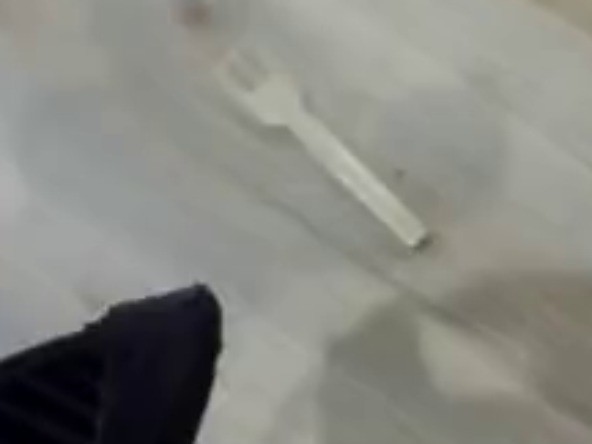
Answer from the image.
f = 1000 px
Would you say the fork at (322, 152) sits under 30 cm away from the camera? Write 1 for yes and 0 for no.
0

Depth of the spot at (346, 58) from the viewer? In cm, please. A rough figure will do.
43 cm.

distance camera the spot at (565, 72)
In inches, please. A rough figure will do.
16 in.

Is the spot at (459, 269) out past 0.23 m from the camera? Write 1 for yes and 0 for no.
1

